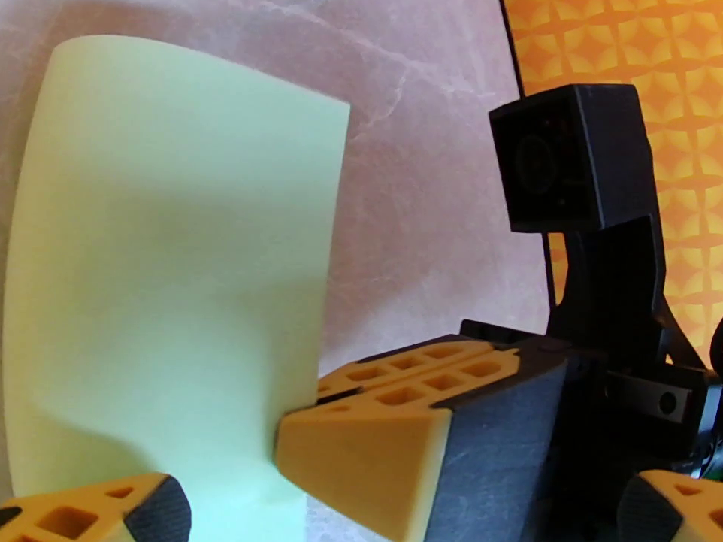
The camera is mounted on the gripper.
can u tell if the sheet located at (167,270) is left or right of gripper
left
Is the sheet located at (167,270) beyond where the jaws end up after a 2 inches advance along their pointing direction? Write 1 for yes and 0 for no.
0
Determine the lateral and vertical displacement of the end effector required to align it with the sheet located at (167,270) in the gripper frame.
1.6 inches left, 1.3 inches up
